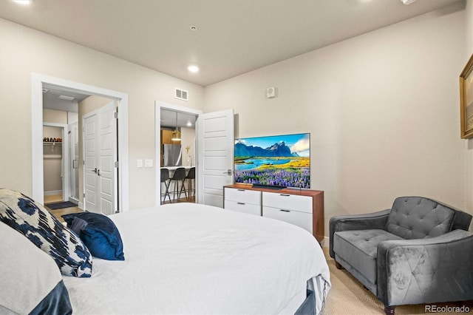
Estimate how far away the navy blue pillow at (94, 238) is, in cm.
126.3
